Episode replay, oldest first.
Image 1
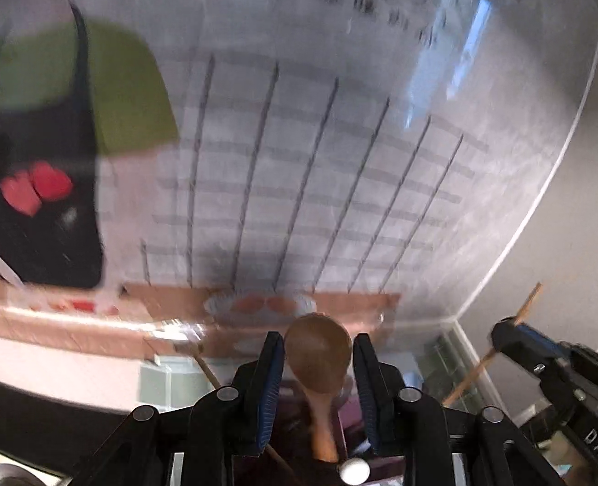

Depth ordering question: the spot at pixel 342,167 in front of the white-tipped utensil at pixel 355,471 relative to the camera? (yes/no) No
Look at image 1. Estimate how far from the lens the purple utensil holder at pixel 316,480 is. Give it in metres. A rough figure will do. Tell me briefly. Somewhere near 0.14 metres.
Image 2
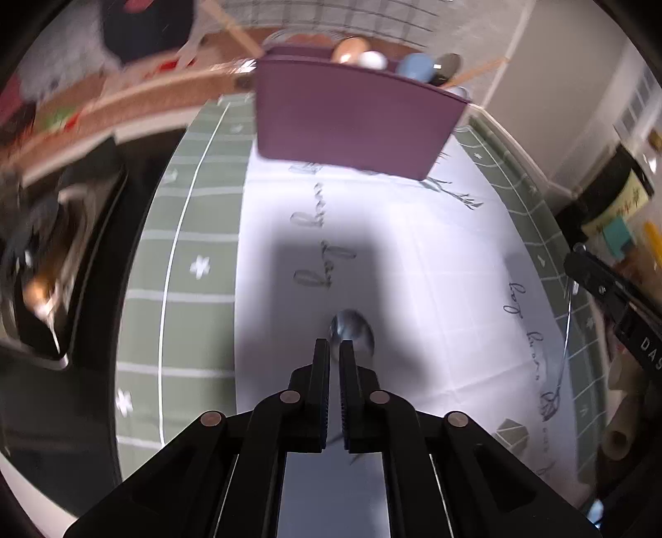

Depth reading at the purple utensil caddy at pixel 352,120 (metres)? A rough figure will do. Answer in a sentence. Its depth is about 0.18 metres.
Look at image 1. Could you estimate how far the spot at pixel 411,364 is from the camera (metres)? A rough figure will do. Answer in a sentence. The depth is 0.37 metres.
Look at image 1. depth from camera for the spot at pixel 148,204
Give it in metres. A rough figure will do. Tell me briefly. Depth: 0.19 metres.
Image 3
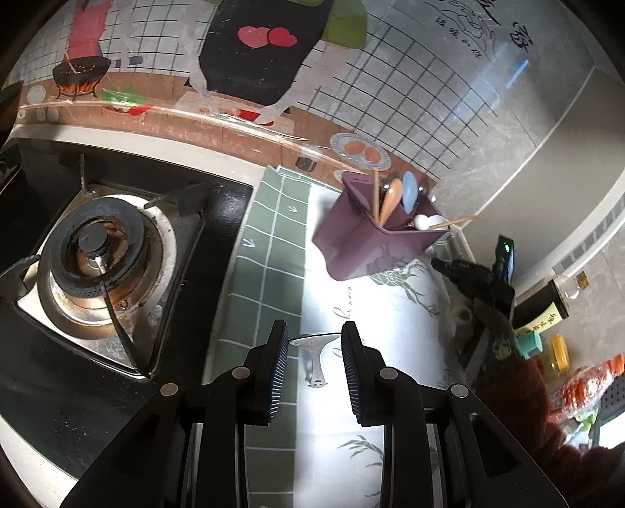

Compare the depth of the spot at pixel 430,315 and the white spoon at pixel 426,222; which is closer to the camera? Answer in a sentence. The white spoon at pixel 426,222 is in front.
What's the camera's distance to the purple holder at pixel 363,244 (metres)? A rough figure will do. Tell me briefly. 0.26 metres from the camera.
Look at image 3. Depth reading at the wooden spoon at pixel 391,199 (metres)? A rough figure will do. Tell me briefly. About 0.29 metres from the camera.
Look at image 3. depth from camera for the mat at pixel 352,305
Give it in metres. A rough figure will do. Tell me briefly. 0.30 metres, roughly.
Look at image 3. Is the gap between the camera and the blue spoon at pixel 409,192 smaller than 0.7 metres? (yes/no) Yes
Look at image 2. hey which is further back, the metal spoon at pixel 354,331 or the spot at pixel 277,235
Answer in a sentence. It's the spot at pixel 277,235.
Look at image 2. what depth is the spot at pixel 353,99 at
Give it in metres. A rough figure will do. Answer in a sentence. Its depth is about 0.16 metres.
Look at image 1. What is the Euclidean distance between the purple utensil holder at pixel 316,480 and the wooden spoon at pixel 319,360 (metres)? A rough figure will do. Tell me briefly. approx 0.11 metres
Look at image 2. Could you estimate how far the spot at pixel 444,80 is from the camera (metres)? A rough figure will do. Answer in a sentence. It's 0.18 metres away.
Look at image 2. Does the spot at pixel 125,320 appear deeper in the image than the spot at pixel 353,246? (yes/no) No
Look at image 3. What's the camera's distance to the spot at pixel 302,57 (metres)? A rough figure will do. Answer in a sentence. The spot at pixel 302,57 sits about 0.25 metres away.
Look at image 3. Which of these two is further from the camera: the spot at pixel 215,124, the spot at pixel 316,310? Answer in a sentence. The spot at pixel 215,124 lies farther out.
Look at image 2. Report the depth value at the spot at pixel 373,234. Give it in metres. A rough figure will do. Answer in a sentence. I'd estimate 0.20 metres.
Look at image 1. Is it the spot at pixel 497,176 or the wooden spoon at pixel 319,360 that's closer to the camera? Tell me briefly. Closer: the wooden spoon at pixel 319,360
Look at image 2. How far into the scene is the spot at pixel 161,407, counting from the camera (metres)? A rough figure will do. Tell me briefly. Close to 0.11 metres.
